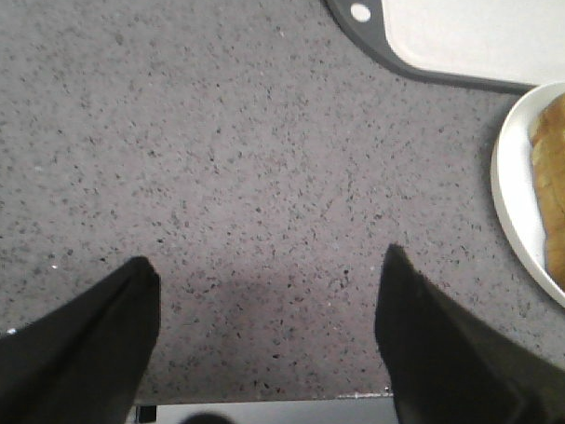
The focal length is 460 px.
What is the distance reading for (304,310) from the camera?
243 millimetres

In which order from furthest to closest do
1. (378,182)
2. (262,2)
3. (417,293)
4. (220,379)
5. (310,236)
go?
(262,2), (378,182), (310,236), (220,379), (417,293)

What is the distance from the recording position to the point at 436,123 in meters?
0.306

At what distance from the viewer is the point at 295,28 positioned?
30.8 cm

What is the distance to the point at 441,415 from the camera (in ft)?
0.283

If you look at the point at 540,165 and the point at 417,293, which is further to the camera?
the point at 540,165

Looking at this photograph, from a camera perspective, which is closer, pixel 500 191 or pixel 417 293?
pixel 417 293

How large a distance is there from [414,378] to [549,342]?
0.703ft

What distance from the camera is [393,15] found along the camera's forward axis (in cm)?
32.6

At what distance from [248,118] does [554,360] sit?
8.82 inches

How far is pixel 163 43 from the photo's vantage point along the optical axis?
280 mm

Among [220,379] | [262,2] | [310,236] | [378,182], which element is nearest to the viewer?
[220,379]

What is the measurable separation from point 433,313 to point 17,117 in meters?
0.239

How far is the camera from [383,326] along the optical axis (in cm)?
11.8

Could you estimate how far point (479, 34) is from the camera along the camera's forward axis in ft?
1.108

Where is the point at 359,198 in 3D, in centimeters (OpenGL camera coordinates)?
(4.6, 0.8, -27.3)

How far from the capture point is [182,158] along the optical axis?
0.842 ft

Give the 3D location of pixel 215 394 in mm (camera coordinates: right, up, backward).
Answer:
(-32, -86, -220)

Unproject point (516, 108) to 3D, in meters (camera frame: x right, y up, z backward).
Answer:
(0.153, 0.068, -0.298)

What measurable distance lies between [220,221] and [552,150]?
20.9cm

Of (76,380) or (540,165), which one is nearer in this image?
(76,380)

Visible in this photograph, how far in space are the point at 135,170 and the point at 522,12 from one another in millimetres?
321

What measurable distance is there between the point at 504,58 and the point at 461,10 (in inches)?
1.93
